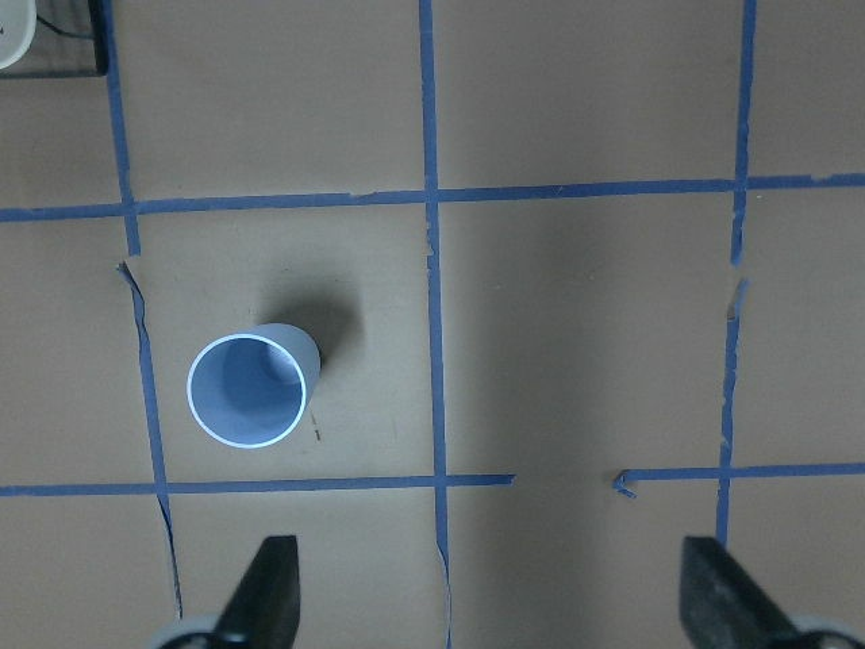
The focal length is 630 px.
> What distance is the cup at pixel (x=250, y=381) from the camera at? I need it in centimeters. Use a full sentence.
The cup at pixel (x=250, y=381) lies at roughly 50.4 cm from the camera.
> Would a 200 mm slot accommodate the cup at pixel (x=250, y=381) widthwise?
yes
